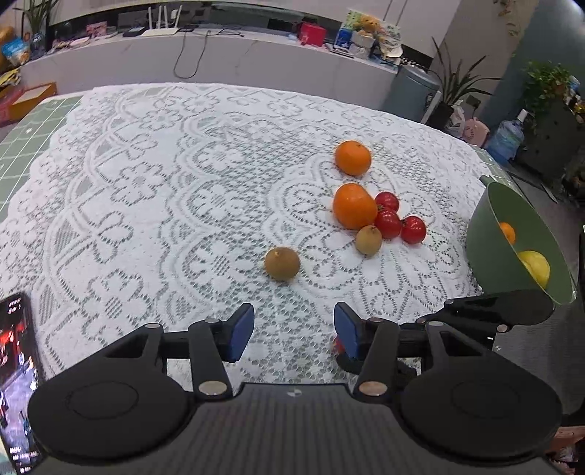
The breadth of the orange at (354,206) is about 4.0 cm.
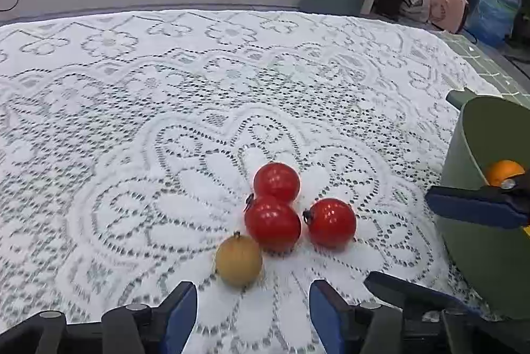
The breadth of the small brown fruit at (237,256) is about 2.7 cm.
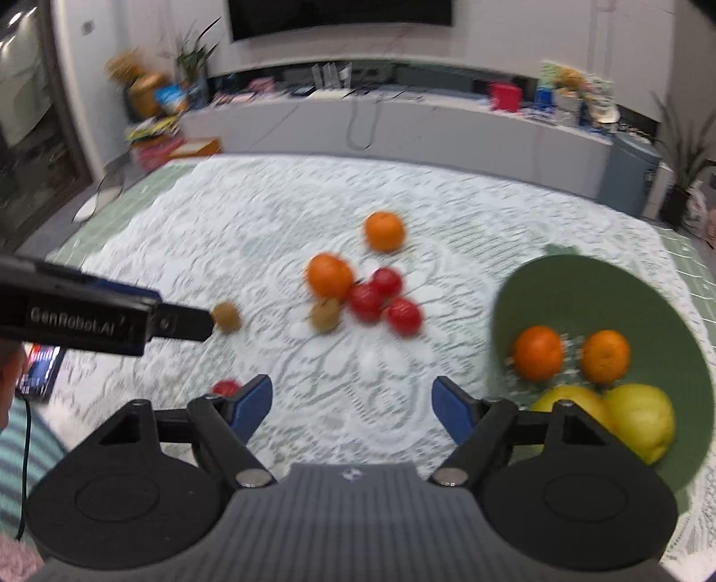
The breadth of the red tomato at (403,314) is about 3.0 cm.
